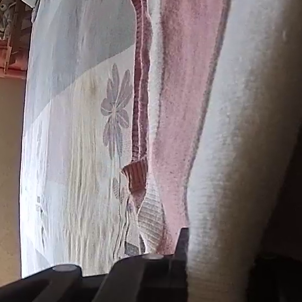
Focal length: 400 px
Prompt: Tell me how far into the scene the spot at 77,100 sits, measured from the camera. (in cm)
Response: About 59.8 cm from the camera.

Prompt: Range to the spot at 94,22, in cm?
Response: Its depth is about 55.5 cm.

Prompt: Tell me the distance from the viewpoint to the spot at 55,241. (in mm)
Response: Roughly 721 mm from the viewpoint.

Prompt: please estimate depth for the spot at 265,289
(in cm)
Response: 10.1 cm.

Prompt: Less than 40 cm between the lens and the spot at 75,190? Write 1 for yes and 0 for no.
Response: 0

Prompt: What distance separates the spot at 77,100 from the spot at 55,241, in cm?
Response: They're about 27.9 cm apart.

